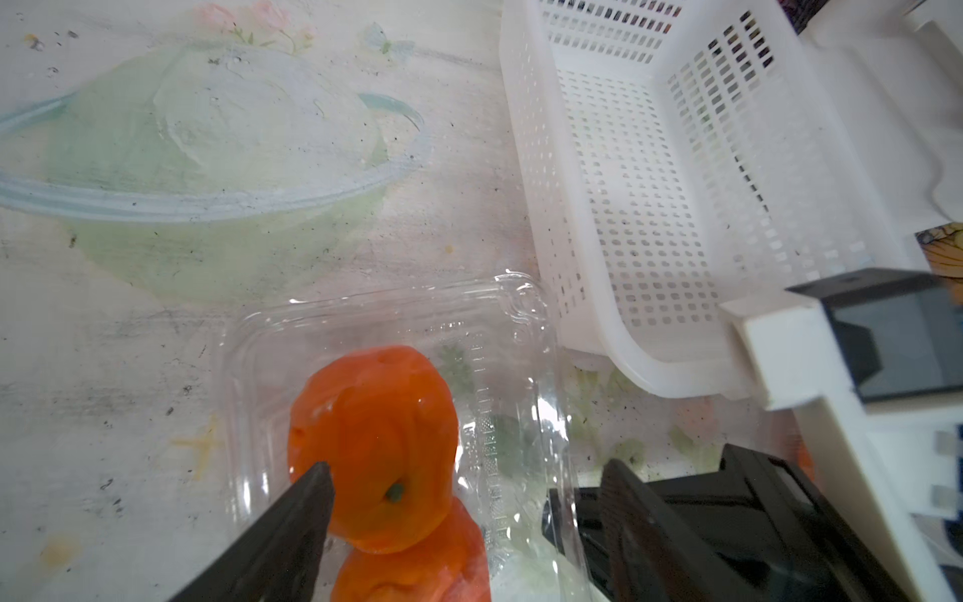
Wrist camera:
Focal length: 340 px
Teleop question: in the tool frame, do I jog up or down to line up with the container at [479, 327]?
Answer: down
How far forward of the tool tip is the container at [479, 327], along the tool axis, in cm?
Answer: 13.9
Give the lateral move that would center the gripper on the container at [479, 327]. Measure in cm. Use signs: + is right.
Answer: 0.6
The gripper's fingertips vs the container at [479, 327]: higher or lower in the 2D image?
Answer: lower
